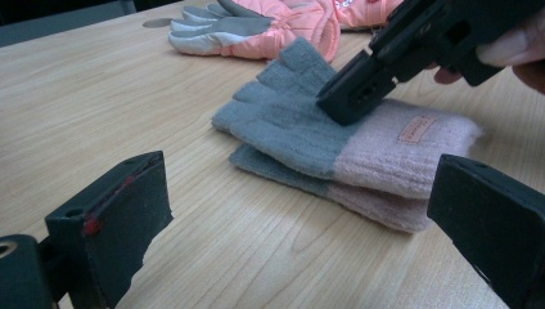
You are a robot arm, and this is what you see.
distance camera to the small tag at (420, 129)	0.150 m
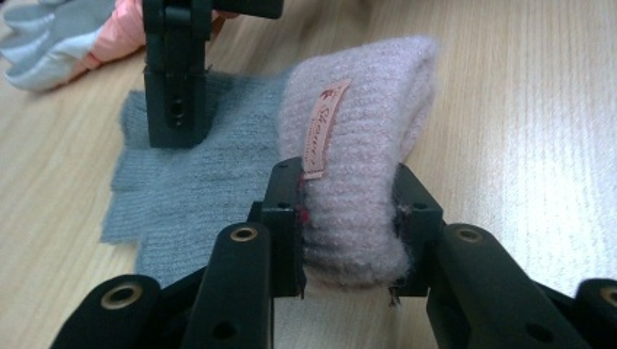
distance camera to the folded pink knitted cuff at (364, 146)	0.088 m
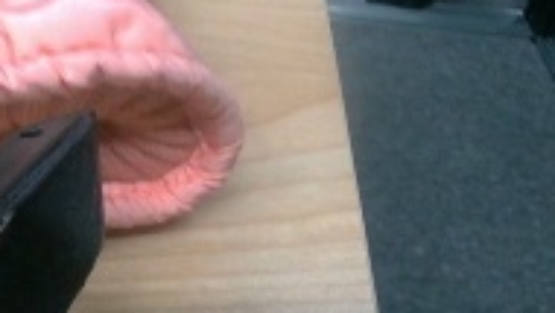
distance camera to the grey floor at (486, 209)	0.973 m
